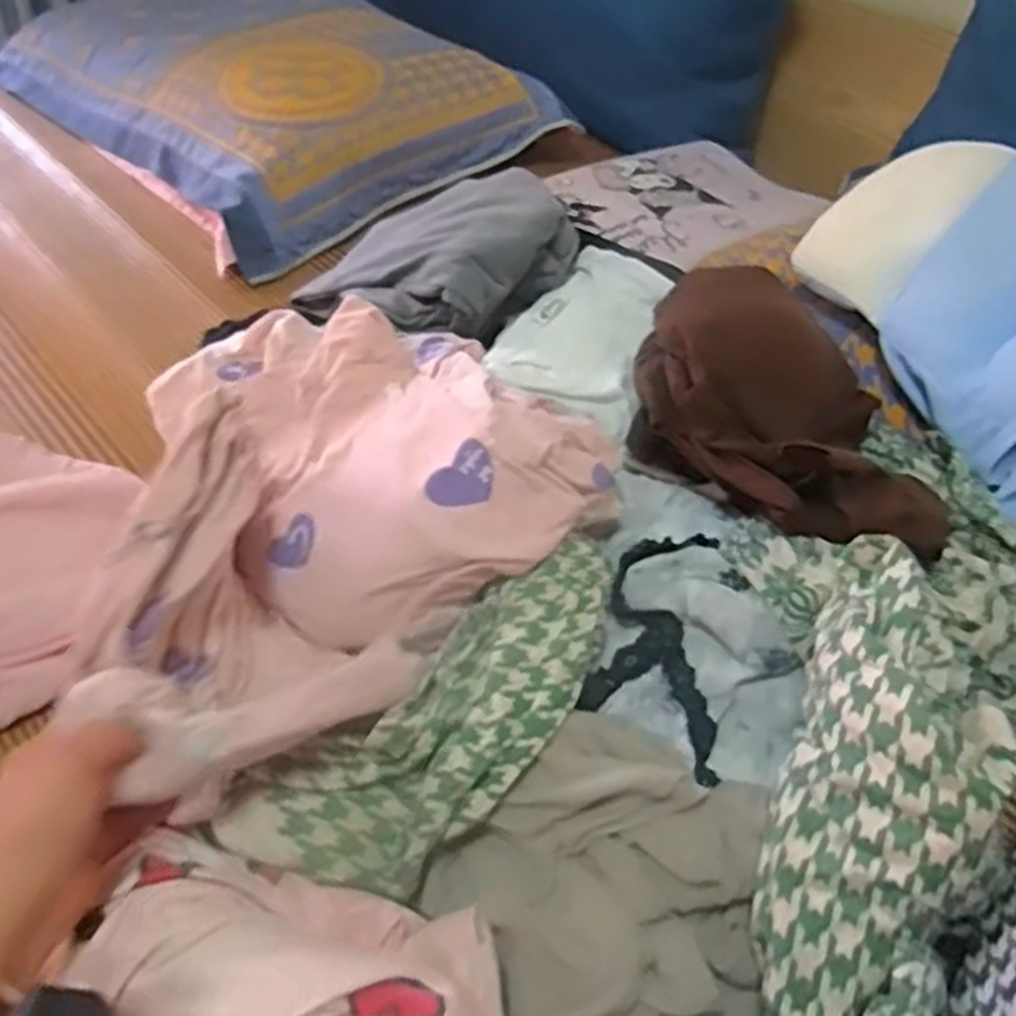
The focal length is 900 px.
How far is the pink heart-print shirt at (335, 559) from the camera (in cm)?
60.3
